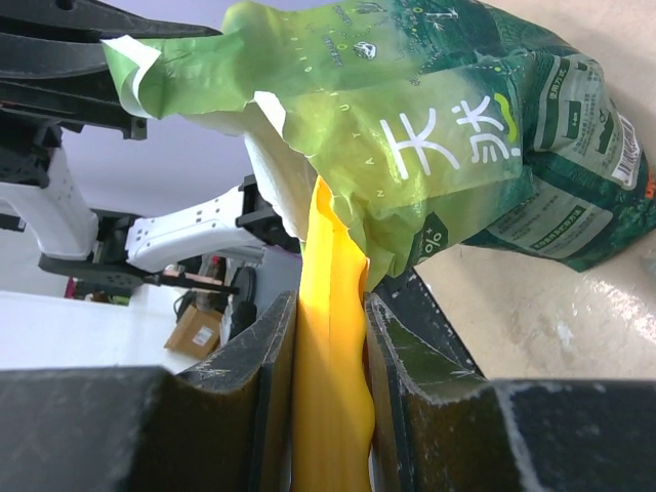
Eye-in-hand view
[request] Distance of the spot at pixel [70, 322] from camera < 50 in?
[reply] No.
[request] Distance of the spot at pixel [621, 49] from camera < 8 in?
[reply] No.
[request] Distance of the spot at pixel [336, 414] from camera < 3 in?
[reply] No.
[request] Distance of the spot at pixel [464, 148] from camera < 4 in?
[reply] No.
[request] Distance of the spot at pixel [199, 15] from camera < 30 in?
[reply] Yes.
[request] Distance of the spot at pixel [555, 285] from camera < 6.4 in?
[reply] No.
